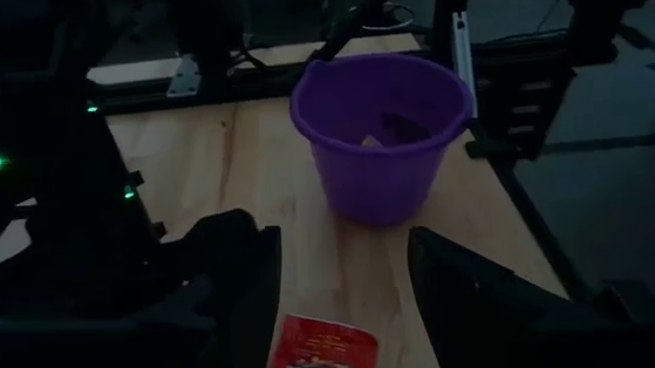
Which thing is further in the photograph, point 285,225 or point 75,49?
point 285,225

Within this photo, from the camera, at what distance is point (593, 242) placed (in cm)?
136.9

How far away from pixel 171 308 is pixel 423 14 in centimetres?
279.8

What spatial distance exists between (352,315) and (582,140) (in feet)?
6.121

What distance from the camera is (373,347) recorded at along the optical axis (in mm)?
314

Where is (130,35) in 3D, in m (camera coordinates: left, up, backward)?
(1.626, 1.223, -3.043)

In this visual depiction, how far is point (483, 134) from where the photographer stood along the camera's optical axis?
0.502 m

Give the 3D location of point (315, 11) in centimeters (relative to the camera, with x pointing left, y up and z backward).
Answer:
(9.0, 128.2, -279.4)

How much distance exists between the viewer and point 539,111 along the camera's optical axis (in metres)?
0.657

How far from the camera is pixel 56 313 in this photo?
17.5 cm

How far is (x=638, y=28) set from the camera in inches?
99.15

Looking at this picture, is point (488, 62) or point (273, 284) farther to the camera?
point (488, 62)

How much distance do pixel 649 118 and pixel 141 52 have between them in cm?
316.3

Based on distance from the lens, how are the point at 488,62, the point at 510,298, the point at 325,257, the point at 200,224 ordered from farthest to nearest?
1. the point at 488,62
2. the point at 325,257
3. the point at 200,224
4. the point at 510,298

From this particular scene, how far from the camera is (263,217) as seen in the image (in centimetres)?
43.0

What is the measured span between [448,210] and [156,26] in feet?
11.210

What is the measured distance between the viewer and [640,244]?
1351 millimetres

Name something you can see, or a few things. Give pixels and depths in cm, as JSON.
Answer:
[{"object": "red packet", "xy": [322, 356], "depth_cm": 30.6}]
